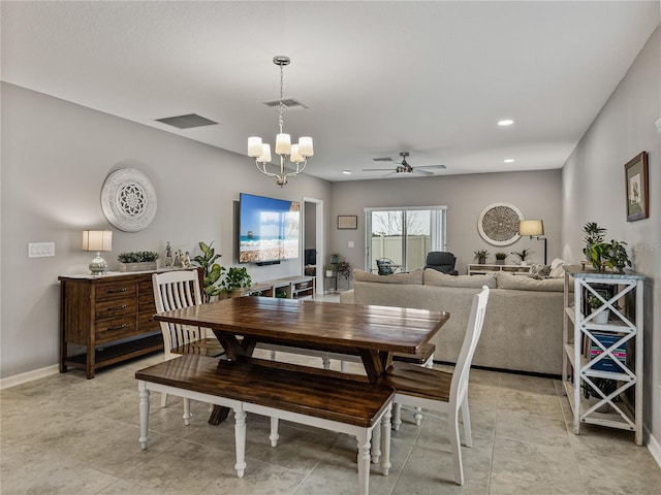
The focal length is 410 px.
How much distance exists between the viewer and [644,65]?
268 cm

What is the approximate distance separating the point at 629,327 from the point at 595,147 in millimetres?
2523

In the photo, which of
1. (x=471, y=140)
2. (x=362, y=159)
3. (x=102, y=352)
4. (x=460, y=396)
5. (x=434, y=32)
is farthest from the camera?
(x=362, y=159)

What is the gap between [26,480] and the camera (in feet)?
6.87

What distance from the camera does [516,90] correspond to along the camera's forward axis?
352 cm

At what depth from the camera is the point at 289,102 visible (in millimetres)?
3793

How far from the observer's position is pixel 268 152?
3246mm

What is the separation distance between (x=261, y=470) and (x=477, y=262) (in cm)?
680

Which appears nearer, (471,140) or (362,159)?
(471,140)

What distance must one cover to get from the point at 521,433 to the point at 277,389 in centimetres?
162

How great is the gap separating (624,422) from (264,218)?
207 inches

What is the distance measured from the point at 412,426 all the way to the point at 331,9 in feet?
8.57

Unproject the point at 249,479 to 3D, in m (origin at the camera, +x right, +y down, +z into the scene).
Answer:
(-0.42, 1.19, 2.09)

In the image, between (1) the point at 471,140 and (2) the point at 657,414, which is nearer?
(2) the point at 657,414

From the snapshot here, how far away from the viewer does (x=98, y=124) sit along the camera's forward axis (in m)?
4.12

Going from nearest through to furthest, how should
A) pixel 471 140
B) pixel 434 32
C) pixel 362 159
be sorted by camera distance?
pixel 434 32
pixel 471 140
pixel 362 159

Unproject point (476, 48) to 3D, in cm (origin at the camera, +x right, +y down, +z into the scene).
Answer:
(99, -134, 275)

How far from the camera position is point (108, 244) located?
3896 millimetres

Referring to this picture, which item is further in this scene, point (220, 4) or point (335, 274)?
point (335, 274)

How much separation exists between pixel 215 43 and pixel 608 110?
3.42 metres

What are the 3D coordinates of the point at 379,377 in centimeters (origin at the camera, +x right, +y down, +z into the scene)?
(28, 75, 234)

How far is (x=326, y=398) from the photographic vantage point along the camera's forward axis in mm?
1993

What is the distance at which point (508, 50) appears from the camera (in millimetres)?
2766
